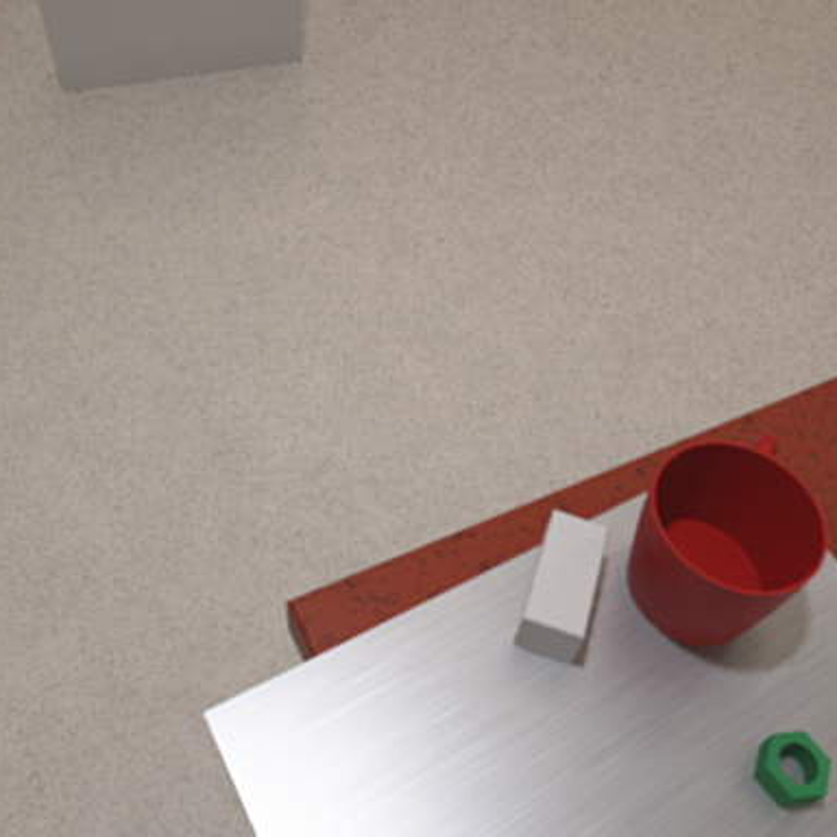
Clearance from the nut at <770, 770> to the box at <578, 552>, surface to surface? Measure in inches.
About 3.4 in.

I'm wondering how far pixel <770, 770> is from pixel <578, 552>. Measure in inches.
About 4.6 in.

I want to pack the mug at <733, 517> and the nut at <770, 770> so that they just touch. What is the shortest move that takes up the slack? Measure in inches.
About 1.7 in.

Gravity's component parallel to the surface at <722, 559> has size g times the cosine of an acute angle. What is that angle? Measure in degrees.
About 90°.

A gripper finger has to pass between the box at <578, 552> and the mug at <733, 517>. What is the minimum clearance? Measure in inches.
About 0.5 in.

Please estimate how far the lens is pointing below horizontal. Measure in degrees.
About 51°.

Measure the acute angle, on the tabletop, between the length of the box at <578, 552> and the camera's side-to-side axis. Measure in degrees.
About 71°.

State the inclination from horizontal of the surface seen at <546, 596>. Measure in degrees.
About 0°.

